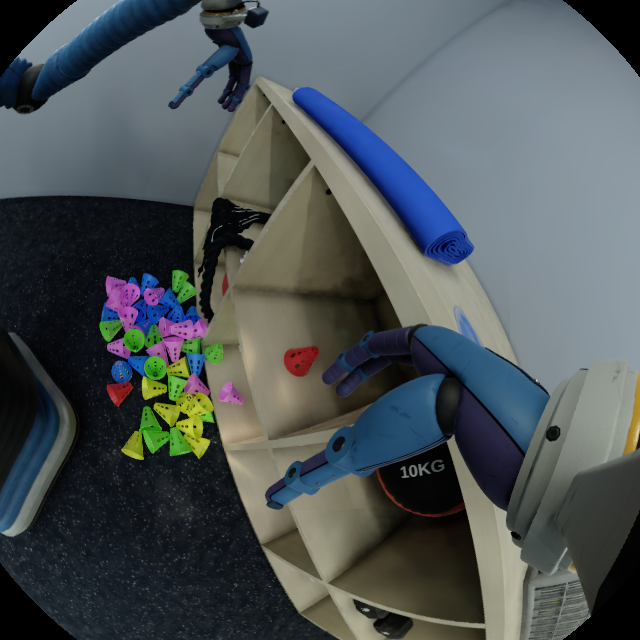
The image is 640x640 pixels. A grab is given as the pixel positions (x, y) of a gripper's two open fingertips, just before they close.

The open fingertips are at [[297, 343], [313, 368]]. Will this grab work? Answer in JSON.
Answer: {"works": true}

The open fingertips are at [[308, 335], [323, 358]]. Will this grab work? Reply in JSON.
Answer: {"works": false, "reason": "misses"}

